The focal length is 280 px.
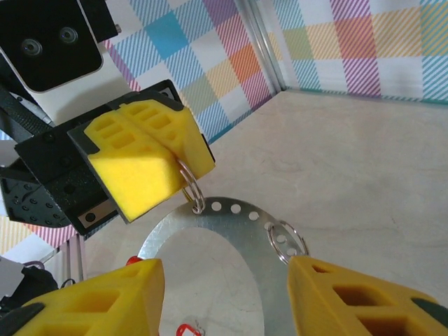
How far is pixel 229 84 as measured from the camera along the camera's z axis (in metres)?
0.828

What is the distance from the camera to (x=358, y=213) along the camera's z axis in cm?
40.2

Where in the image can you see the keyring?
(242, 227)

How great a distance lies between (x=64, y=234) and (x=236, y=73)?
664 mm

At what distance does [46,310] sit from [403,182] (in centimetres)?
46.6

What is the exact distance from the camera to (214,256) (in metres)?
0.465

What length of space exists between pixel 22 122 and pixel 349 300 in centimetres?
23.6

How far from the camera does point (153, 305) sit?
0.272 feet

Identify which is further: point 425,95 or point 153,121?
point 425,95

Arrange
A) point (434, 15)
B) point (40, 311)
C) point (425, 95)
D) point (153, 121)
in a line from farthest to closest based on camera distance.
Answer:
1. point (425, 95)
2. point (434, 15)
3. point (153, 121)
4. point (40, 311)

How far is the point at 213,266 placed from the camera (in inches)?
17.71

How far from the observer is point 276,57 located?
83.8 cm

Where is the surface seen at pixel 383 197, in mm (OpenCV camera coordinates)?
(242, 42, 405)

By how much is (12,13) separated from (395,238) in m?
0.423

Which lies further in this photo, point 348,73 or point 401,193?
point 348,73

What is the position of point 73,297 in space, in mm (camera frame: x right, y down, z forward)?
(-37, 32, 68)

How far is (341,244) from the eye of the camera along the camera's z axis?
37.9 cm

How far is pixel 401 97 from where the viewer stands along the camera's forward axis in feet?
1.904
